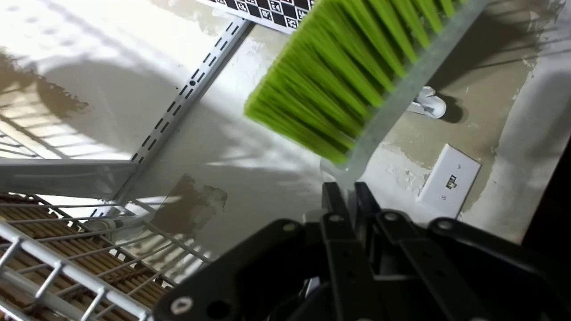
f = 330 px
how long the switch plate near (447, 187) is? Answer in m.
Best guess, 0.114m.
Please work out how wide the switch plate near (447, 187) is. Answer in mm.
Maybe 68mm.
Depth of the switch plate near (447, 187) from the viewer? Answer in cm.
53.3cm or so.
